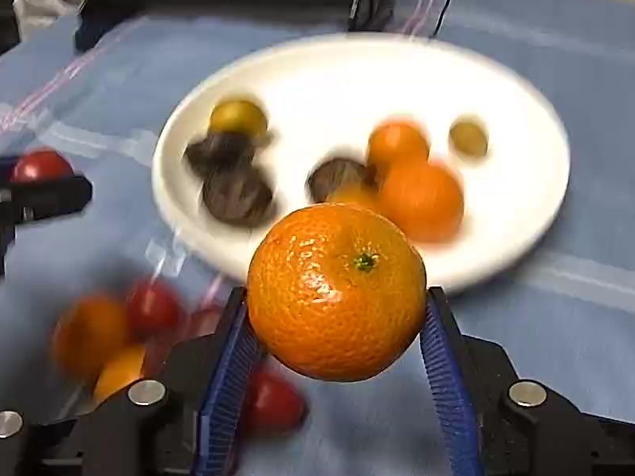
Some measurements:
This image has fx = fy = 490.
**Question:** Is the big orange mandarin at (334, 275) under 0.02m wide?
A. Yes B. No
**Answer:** B

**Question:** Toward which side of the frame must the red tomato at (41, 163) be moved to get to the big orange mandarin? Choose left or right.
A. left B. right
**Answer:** B

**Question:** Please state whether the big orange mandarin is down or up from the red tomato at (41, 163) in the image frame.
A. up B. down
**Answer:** B

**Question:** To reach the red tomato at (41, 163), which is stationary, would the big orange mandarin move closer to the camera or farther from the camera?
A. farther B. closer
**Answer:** A

